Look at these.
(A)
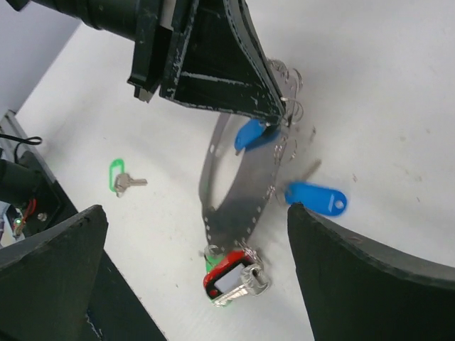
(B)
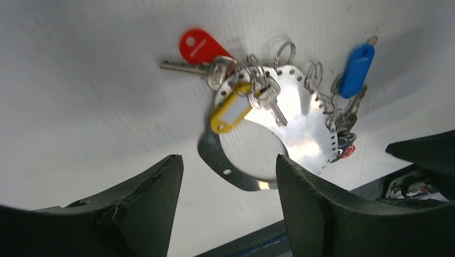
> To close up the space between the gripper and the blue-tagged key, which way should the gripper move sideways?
right
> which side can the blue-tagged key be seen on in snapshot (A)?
right
